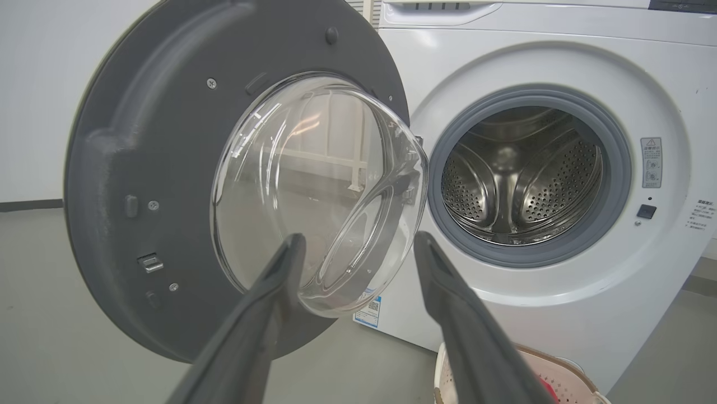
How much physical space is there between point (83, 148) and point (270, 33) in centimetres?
15.6

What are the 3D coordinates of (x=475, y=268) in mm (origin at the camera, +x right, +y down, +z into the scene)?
(244, 150, 566)

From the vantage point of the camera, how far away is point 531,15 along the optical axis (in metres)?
0.396

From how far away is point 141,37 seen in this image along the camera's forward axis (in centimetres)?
16.5

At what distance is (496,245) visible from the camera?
558 mm

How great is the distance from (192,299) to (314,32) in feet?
0.864

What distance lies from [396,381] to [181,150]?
2.083ft

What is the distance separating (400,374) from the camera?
61.2cm

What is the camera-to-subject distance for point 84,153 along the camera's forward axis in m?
0.156

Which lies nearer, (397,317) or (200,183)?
(200,183)

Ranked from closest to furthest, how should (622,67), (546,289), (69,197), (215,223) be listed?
(69,197)
(215,223)
(622,67)
(546,289)

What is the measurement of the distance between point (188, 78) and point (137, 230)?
11.0 centimetres

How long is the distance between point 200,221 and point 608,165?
574 millimetres

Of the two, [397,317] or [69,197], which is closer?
[69,197]

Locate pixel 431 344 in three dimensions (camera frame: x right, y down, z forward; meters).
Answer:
(0.175, 0.353, 0.647)

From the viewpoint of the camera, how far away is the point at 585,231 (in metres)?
0.465

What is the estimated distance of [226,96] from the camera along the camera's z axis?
0.210 meters

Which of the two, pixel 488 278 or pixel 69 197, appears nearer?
pixel 69 197

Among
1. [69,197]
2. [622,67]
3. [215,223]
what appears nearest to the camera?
[69,197]

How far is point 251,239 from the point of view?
0.253 metres

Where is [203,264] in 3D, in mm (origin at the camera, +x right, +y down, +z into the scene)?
(-130, 57, 227)

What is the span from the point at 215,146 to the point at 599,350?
28.19 inches

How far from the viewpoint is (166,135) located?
0.602 ft
